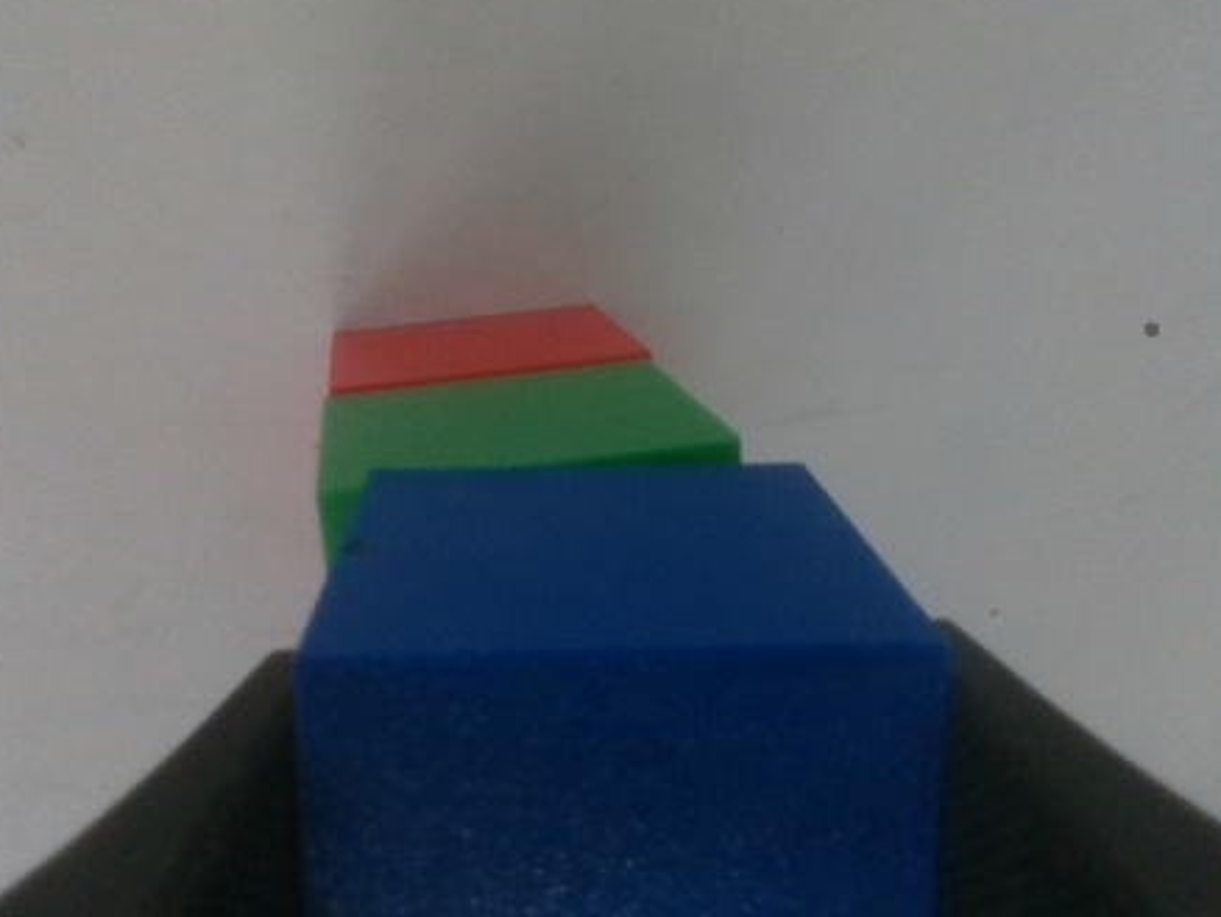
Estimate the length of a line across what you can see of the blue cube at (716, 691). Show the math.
True span ≈ 5.2 cm
Edges: (296, 691), (946, 691)
Span in pixels = 946 − 296 = 650 px
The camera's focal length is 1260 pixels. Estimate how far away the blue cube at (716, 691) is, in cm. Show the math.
Depth = focal length × true span ÷ span in pixels = 1260 × 5.2 ÷ 650 = 10.1 cm
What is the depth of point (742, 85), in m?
0.240
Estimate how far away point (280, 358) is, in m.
0.235
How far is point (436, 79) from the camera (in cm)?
23.0
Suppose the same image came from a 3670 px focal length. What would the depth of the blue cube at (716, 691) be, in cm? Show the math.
Depth = focal length × true span ÷ span in pixels = 3670 × 5.2 ÷ 650 = 29.4 cm
